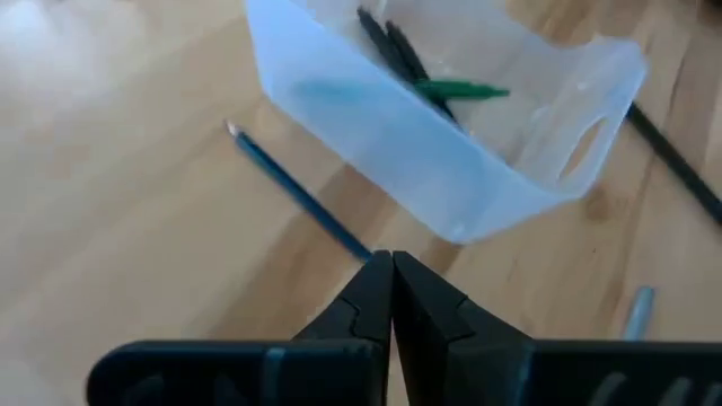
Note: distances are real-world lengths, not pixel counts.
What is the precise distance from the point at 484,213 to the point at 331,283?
91mm

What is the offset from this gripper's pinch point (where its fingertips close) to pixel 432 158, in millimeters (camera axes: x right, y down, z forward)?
(24, -43, 72)

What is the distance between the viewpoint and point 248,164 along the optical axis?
0.736 feet

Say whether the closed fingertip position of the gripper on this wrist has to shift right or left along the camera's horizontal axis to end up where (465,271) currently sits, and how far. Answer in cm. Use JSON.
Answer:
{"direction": "right", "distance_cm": 5.1}

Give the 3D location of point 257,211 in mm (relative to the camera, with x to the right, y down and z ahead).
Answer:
(-62, 3, 213)

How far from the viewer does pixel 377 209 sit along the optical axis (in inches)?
8.91

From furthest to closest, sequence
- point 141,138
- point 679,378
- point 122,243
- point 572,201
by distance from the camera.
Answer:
point 572,201, point 141,138, point 122,243, point 679,378

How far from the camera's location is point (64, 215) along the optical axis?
0.191 m

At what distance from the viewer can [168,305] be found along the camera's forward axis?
7.24 inches

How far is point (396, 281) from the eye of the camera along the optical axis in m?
0.087

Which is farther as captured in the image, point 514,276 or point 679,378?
point 514,276

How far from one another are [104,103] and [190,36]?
75 millimetres

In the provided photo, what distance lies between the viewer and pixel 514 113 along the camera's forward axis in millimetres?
285

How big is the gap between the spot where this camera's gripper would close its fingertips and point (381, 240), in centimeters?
10.9

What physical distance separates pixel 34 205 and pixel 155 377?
217 millimetres

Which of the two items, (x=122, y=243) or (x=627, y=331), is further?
(x=627, y=331)

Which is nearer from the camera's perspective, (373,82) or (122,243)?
(373,82)

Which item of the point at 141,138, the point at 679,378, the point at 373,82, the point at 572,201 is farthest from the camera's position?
the point at 572,201

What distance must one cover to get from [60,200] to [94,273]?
47 mm

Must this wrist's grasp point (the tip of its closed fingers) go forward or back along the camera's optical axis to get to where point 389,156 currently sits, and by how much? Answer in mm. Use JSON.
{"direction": "forward", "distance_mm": 92}

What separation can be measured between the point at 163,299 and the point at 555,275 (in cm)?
22.9

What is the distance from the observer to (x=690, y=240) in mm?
267

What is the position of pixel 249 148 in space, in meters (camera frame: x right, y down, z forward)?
(-0.069, -0.035, 0.223)

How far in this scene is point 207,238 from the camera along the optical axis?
0.201 meters

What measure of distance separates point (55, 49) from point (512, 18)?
361 mm

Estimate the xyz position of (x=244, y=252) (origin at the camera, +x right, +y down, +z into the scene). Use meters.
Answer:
(-0.066, 0.025, 0.202)

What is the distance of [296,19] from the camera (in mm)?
171
